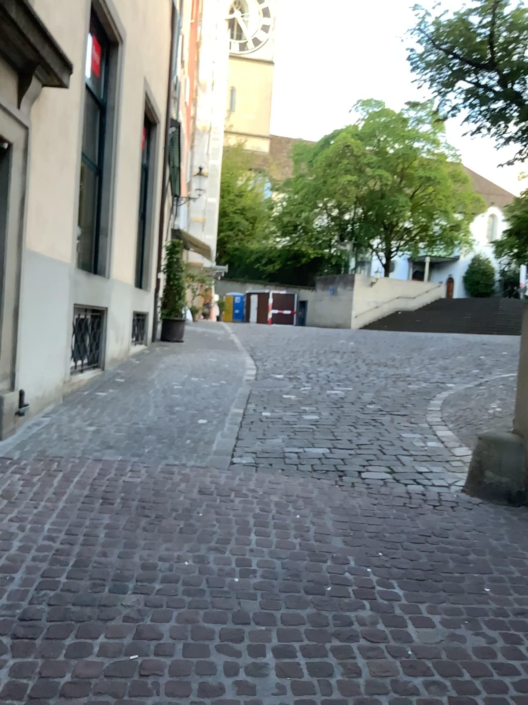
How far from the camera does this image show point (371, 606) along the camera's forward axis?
8.62 feet

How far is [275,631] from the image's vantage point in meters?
2.39

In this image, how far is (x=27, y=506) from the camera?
11.4ft

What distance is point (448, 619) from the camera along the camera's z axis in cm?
255

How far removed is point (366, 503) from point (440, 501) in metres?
0.54

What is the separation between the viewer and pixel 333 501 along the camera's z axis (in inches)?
155

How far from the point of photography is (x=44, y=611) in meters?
2.43

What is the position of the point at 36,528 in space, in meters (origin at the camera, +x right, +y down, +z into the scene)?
(-1.23, 1.00, 3.19)

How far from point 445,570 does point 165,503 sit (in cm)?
169

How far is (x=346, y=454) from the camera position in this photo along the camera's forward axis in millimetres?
4867

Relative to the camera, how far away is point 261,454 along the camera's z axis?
486 centimetres

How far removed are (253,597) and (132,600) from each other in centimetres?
53

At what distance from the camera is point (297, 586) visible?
2766 mm

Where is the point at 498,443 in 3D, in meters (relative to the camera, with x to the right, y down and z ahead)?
(1.61, 0.67, 4.02)

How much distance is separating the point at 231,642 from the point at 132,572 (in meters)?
0.70

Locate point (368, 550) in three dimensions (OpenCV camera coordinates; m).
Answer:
(0.57, 1.12, 3.20)
